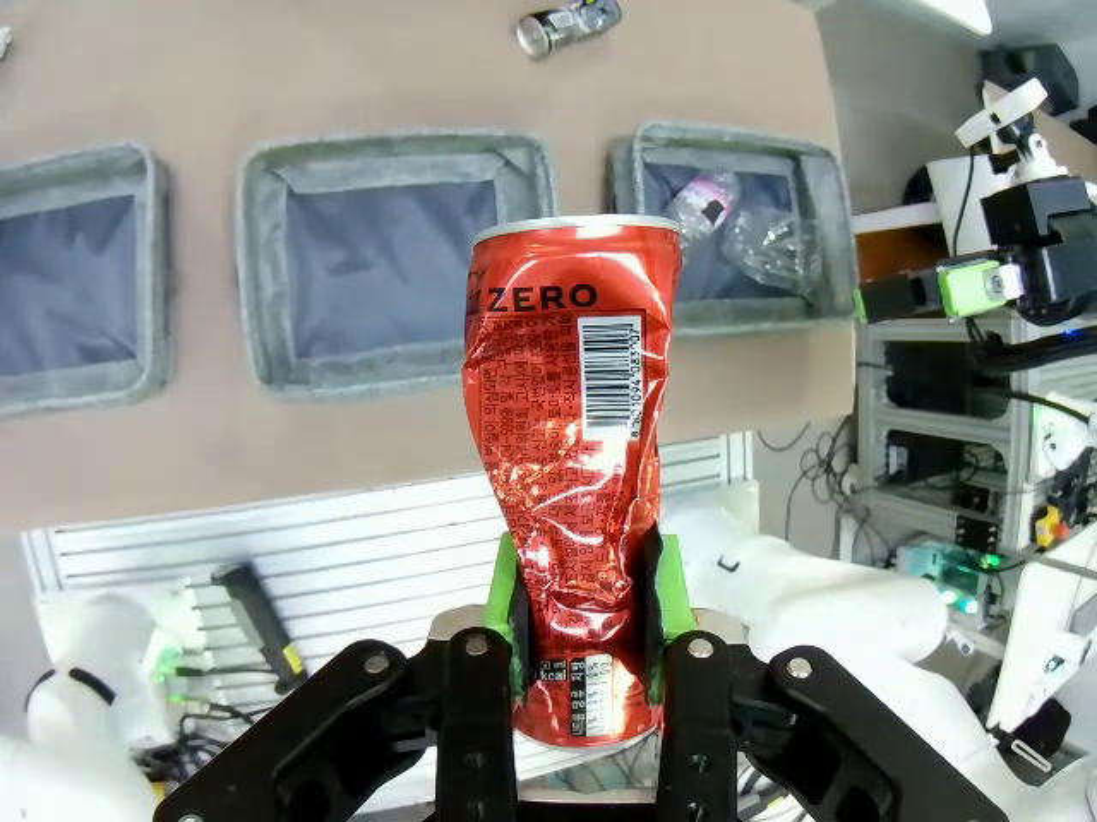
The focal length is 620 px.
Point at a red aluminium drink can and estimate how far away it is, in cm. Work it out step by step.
Location: (569, 291)
Edge pixels: (489, 475), (659, 483)
Size in the image = √((659 - 489)² + (483 - 475)²) = 170 px
Actual size ≈ 3.7 cm
Distance from the camera = focal length · actual size / size in the image = 620 · 3.7 / 170 = 13.5 cm
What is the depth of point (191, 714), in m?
0.63
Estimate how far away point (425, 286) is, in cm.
58.7
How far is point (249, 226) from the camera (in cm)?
47.8
